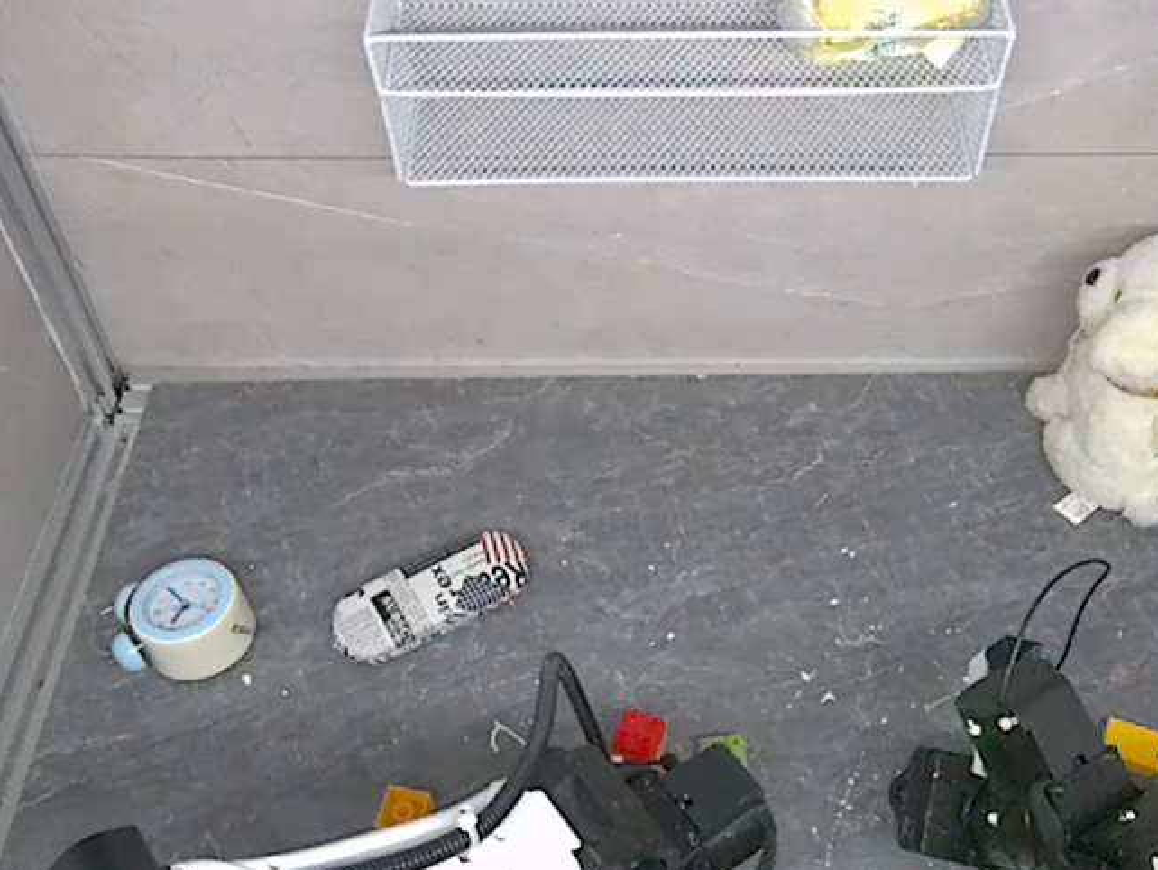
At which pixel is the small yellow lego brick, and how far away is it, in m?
(1140, 748), 0.978 m
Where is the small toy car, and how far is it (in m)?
(399, 610), 1.026 m
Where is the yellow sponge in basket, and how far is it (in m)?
(863, 17), 0.864 m
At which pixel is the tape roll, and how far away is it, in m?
(190, 621), 1.010 m
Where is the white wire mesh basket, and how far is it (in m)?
(780, 60), 0.918 m
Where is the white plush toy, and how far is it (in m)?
(1124, 412), 1.066 m
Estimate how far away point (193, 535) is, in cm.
112.4
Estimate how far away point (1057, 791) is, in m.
0.707
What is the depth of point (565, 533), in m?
1.119
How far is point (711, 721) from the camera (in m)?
1.000
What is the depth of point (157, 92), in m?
1.047
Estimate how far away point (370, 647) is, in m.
1.016
